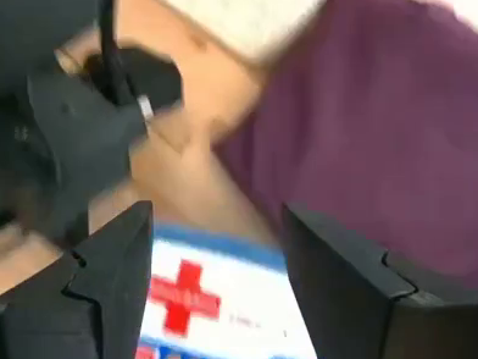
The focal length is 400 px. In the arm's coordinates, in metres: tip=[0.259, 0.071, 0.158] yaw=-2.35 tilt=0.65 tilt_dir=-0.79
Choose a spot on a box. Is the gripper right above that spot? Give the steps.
Box: at (190, 296)
Spot straight below the gripper: (201, 254)
Error right in the picture: about -0.007 m
Error up in the picture: about -0.025 m
Picture right, in the arm's axes = (cos(yaw), sin(yaw)) = (cos(-2.35), sin(-2.35)) = (-0.703, -0.711)
Picture up, in the arm's axes = (-sin(yaw), cos(yaw)) = (0.711, -0.703)
Move = error right * picture right + error up * picture up = -0.007 * (-0.703, -0.711) + (-0.025) * (0.711, -0.703) = (-0.013, 0.023) m
Target = tip + move = (0.259, 0.071) + (-0.013, 0.023) = (0.246, 0.094) m
Length of the move = sqrt((-0.013)^2 + 0.023^2) = 0.026 m
Lined up (within 0.02 m)? 0.026 >= 0.02, so no
